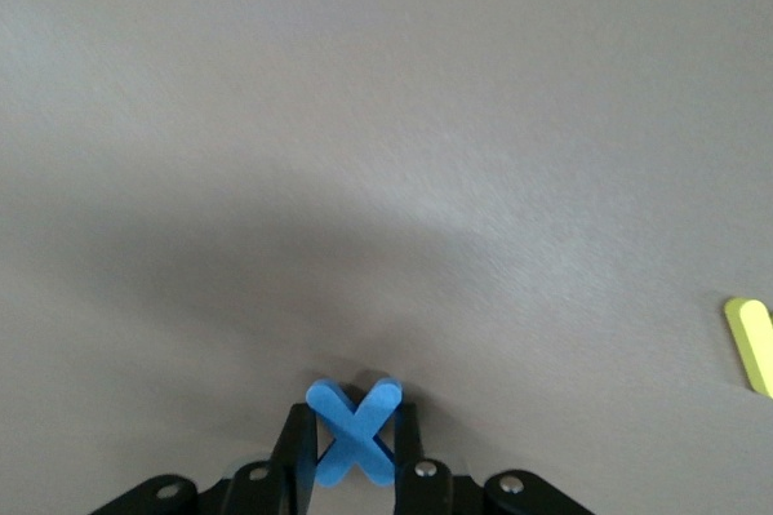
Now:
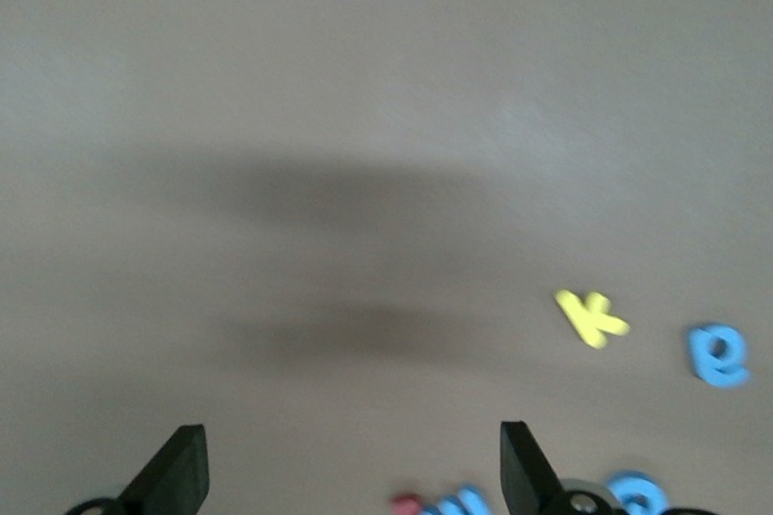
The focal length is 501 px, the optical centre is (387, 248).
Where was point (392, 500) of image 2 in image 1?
out of view
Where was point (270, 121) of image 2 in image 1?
out of view
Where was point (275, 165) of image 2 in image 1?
out of view
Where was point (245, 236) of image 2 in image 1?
[244, 78]
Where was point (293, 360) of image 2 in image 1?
[261, 311]
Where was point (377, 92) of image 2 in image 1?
out of view
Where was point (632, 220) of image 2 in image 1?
out of view
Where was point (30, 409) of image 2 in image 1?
out of view
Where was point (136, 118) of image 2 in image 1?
out of view
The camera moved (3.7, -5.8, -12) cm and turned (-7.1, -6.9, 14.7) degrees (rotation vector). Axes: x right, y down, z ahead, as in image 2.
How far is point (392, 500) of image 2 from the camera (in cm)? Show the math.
Same point in image 1: out of view, so can't triangulate
Depth by eye: about 29.6 cm
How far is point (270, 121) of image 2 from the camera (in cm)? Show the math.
Same point in image 1: out of view, so can't triangulate
Depth by eye: about 26.9 cm
